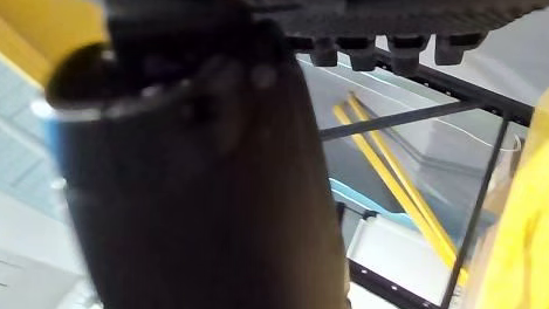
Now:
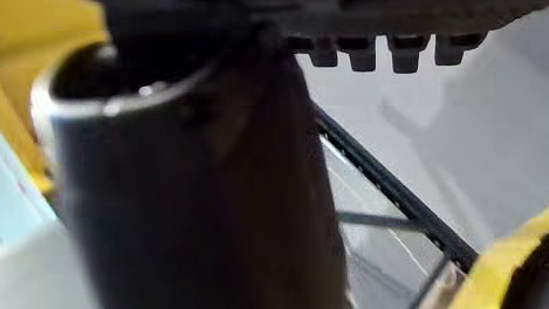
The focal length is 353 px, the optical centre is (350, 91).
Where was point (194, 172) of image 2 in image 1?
on the gripper
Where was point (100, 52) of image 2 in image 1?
on the gripper
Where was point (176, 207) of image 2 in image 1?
on the gripper
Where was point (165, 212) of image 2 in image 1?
on the gripper
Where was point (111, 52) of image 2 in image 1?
on the gripper
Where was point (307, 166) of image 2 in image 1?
on the gripper
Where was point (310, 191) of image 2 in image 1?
on the gripper
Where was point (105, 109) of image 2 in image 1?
on the gripper
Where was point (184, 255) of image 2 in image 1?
on the gripper
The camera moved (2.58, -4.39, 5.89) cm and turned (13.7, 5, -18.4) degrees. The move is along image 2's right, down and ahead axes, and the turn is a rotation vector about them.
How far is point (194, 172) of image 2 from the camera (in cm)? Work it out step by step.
Same point in image 1: it moves with the camera, so can't triangulate
Depth ≈ 4.6 cm
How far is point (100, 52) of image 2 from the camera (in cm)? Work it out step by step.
Same point in image 1: it moves with the camera, so can't triangulate
Depth ≈ 5.4 cm
